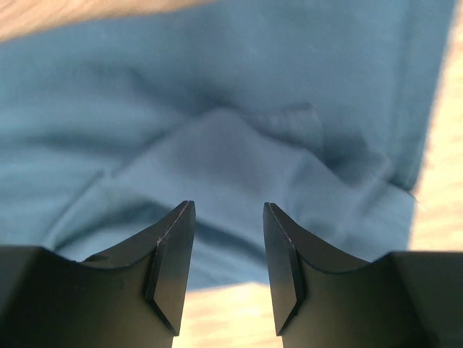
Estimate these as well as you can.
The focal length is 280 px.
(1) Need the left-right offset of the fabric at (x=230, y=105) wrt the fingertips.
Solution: 0.001 meters to the right
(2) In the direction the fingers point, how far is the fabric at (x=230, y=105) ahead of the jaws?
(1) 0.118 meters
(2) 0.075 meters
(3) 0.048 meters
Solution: 2
